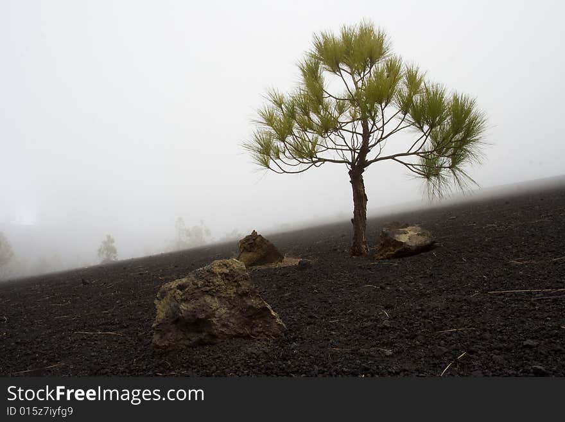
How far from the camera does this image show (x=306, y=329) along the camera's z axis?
89.4 inches

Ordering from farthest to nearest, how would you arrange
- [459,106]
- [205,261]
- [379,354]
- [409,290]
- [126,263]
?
[126,263] > [205,261] > [459,106] > [409,290] > [379,354]

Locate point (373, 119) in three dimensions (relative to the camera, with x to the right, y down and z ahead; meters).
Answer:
(1.16, -1.16, 4.18)

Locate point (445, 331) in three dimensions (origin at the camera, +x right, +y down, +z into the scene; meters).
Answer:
(0.98, 0.72, 1.99)

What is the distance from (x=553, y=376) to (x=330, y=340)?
108 cm

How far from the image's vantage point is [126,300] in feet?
12.3

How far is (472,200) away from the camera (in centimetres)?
1284

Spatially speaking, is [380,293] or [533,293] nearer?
[533,293]

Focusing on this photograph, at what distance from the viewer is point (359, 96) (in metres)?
4.46

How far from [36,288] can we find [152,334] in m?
4.33

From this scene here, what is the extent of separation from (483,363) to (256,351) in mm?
1177

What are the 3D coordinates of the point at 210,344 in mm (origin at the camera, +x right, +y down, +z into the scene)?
(-460, 851, 2098)

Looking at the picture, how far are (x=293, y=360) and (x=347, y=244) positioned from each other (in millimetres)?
4455

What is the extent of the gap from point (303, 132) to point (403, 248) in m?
2.06

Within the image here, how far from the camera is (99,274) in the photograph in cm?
655

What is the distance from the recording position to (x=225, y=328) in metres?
2.16

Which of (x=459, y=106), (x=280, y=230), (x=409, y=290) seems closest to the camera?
(x=409, y=290)

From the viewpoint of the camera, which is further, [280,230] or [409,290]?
[280,230]

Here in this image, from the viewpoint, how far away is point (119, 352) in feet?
7.16

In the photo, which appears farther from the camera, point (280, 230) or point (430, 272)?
point (280, 230)

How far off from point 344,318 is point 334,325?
0.47 feet

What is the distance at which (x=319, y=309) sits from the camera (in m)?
2.67

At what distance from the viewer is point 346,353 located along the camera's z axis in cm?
185
